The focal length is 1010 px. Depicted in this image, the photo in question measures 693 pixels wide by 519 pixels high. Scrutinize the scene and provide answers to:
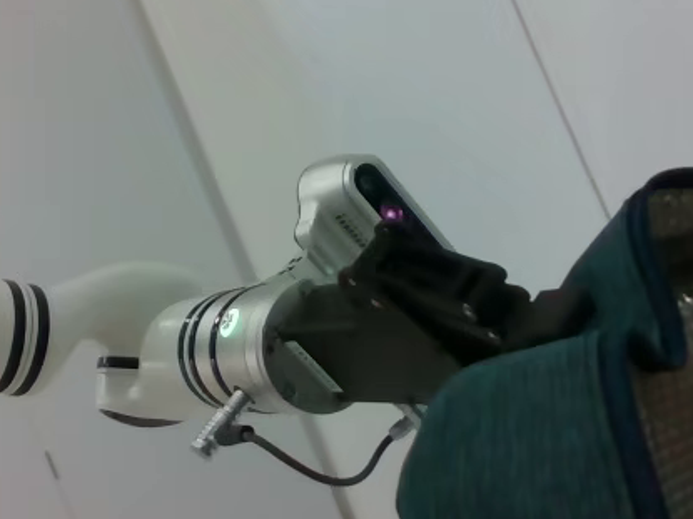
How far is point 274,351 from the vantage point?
40.3cm

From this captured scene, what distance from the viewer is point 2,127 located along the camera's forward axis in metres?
1.544

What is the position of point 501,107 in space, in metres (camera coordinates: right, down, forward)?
(0.129, -0.126, 0.845)

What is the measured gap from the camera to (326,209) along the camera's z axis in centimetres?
46.9

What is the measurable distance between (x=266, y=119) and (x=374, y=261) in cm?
98.1

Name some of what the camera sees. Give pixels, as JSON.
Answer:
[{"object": "bag", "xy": [575, 486]}]

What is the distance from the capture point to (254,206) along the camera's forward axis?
1430 millimetres

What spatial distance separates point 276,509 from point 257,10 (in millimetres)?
760

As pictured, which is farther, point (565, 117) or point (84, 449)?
point (84, 449)

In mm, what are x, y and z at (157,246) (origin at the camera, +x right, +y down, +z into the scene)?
(-292, -21, 1564)

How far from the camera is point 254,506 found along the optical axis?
153.2 cm

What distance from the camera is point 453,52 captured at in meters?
0.876

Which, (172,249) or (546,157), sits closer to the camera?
(546,157)

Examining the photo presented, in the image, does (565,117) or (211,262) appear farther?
(211,262)

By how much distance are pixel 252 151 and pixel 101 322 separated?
0.844 metres

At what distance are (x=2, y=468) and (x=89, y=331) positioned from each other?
40.72 inches

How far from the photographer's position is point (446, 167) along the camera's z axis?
947 mm

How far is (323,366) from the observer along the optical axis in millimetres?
400
